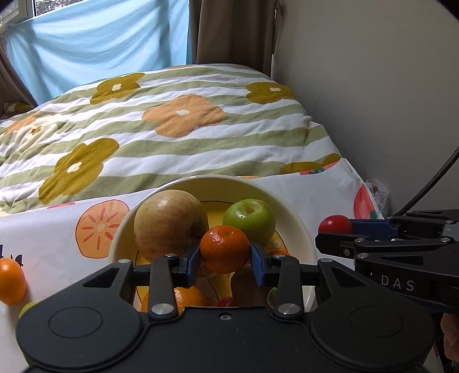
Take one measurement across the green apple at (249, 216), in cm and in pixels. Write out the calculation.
Actual size ≈ 4.8 cm
Edges: (231, 205), (274, 231)
Size in the image = √((274 - 231)² + (231 - 205)²) = 50 px
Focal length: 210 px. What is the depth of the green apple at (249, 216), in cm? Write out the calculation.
Distance from the camera = focal length × actual size / size in the image = 210 × 4.8 / 50 = 20.2 cm
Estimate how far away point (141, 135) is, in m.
0.62
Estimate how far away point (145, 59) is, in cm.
112.1
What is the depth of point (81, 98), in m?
0.81
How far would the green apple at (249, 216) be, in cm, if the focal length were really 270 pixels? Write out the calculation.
Distance from the camera = focal length × actual size / size in the image = 270 × 4.8 / 50 = 25.9 cm
